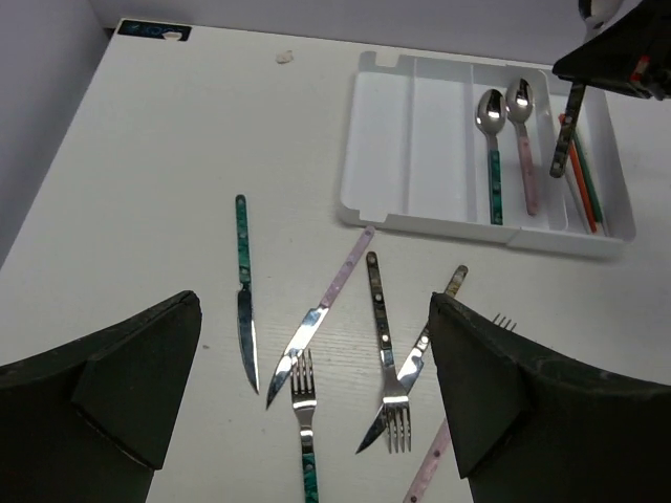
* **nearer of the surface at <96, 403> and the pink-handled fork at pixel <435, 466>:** surface at <96, 403>
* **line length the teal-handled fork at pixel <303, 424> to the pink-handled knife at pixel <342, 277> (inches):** 6.4
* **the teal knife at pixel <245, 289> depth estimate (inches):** 18.0
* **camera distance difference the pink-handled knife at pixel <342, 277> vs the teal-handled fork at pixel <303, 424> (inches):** 2.6
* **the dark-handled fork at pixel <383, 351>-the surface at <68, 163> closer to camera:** dark-handled fork at pixel <383, 351>
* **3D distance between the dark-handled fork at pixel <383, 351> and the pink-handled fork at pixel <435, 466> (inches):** 4.7
